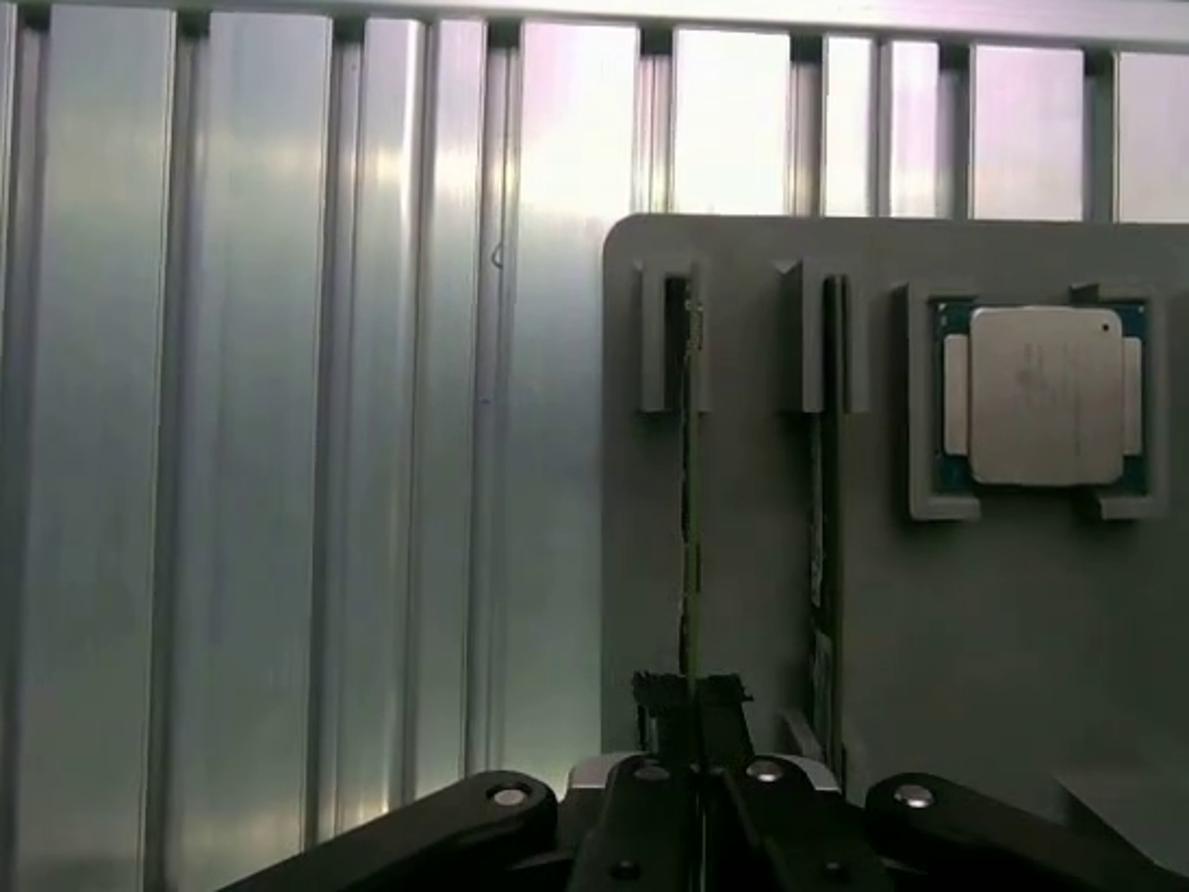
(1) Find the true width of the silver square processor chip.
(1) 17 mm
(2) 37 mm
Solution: (2) 37 mm
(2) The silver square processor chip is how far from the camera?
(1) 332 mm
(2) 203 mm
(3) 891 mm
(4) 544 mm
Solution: (2) 203 mm
